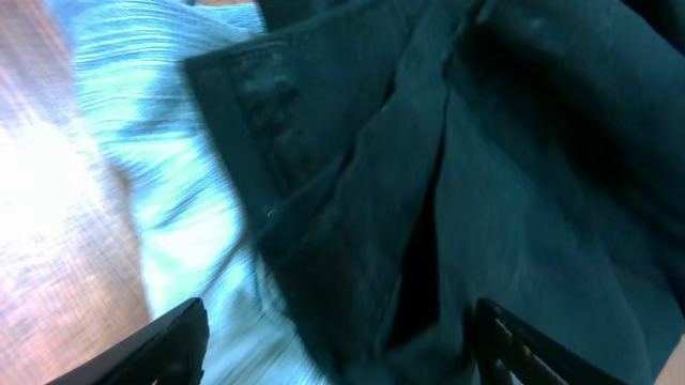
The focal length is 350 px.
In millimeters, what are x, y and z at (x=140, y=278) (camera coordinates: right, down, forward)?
(-78, 33, 132)

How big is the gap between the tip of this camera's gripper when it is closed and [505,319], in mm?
42

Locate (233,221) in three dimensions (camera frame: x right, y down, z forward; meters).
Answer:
(-0.035, 0.009, 0.112)

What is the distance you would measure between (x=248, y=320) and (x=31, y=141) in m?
0.100

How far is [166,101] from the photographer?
105 mm

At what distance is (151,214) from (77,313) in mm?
52

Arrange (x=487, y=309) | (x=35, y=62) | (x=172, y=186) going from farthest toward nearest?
(x=35, y=62), (x=172, y=186), (x=487, y=309)

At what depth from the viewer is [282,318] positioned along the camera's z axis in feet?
0.432

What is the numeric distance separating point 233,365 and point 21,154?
10.5 centimetres

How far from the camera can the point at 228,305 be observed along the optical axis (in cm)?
11.7

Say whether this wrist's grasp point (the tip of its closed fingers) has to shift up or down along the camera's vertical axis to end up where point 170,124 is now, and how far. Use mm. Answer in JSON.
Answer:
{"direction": "up", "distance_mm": 55}

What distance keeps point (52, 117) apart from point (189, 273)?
81 mm

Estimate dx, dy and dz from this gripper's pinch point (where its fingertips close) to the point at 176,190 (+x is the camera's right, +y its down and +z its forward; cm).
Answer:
(-5.1, -3.5, 1.2)

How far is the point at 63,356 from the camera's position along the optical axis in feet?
0.386

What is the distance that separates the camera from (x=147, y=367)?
67 mm

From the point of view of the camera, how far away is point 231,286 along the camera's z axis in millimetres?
116

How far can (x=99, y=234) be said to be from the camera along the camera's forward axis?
12.8cm

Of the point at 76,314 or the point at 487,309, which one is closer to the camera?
the point at 487,309

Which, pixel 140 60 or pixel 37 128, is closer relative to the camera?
pixel 140 60

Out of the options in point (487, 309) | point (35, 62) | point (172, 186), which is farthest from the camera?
point (35, 62)

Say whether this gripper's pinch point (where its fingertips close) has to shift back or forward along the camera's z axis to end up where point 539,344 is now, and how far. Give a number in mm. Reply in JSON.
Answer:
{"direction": "back", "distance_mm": 28}

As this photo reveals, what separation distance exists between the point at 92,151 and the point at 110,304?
0.190 ft

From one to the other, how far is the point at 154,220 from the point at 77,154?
2.04 inches

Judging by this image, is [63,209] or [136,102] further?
[63,209]

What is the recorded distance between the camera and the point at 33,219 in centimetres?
11.9

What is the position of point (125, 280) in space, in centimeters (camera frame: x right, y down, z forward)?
(-8.2, 3.3, 13.0)

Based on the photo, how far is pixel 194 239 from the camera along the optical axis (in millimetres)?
110
